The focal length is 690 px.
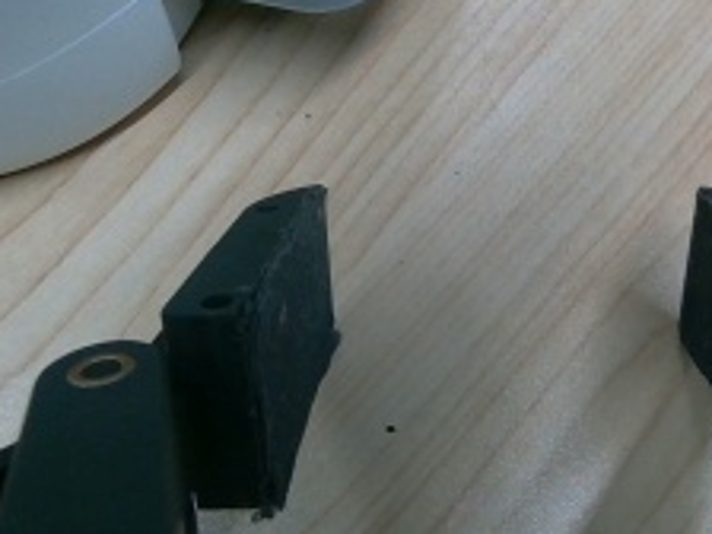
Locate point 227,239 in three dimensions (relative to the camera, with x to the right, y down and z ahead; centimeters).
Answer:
(-1.5, -0.3, 8.5)

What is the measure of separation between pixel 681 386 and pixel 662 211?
0.03 meters

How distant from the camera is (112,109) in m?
0.12

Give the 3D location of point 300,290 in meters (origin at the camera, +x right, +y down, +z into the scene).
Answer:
(-0.006, 0.003, 0.088)

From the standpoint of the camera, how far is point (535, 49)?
0.425ft

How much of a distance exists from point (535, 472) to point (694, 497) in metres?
0.02

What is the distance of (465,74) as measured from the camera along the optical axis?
0.13 metres

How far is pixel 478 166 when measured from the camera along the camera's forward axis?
0.392ft

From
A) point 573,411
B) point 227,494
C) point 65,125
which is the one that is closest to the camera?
point 227,494

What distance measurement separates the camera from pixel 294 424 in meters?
0.09

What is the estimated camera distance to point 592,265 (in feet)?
0.36

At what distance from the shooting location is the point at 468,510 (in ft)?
0.31

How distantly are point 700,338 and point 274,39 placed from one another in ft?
0.31

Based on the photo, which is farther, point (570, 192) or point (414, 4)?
point (414, 4)

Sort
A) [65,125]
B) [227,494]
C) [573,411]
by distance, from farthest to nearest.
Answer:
[65,125] > [573,411] > [227,494]

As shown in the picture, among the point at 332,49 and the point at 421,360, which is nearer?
the point at 421,360

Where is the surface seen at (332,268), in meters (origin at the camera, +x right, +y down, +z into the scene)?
(-0.003, 0.000, 0.115)

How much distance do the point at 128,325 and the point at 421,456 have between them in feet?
0.17

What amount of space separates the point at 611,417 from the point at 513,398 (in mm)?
15

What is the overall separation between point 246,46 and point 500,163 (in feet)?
0.18

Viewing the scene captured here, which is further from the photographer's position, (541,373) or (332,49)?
(332,49)

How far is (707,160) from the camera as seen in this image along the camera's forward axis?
11.4 centimetres

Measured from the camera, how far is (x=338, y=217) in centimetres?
11.9
